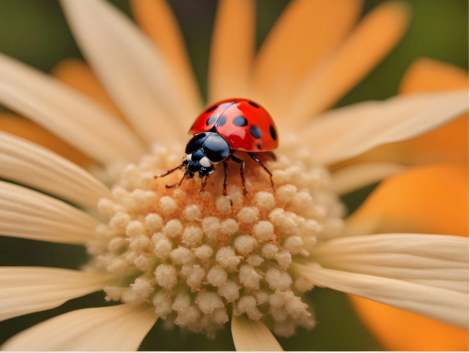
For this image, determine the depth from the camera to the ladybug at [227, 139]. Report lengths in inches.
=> 1.8in
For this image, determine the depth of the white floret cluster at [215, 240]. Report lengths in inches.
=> 1.8in
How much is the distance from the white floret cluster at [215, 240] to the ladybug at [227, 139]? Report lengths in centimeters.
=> 0.6cm
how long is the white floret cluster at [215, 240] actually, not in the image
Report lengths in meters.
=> 0.016m
